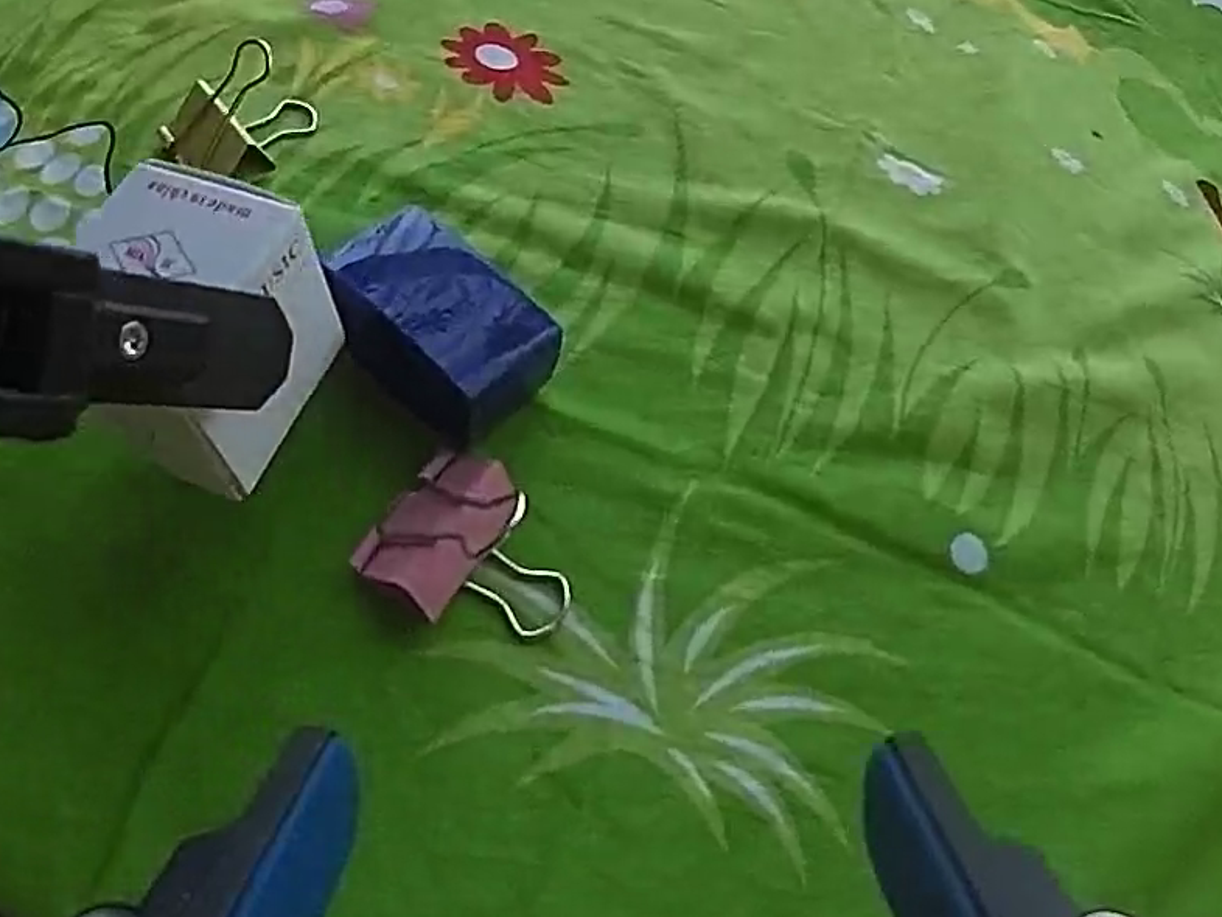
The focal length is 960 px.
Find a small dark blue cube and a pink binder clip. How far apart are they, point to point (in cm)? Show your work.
Small dark blue cube: pixel (456, 341), depth ≈ 19.1 cm
Pink binder clip: pixel (464, 502), depth ≈ 19.1 cm
Difference across the image ≈ 3.3 cm
Depth difference = 19.1 − 19.1 = 0.0 cm
Total distance = √(difference across the image² + depth difference²) = √(3.3² + 0.0²) = 3.3 cm
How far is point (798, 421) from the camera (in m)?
0.23
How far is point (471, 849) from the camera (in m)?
0.17
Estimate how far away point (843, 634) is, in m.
0.20
